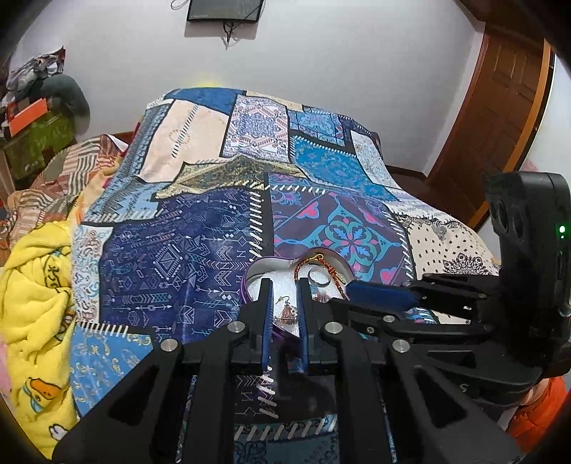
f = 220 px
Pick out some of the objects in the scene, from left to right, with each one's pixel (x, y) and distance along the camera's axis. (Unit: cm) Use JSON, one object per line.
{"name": "purple heart-shaped box", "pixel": [284, 339], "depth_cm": 14.6}
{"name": "dangling earring", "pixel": [288, 316], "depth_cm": 15.7}

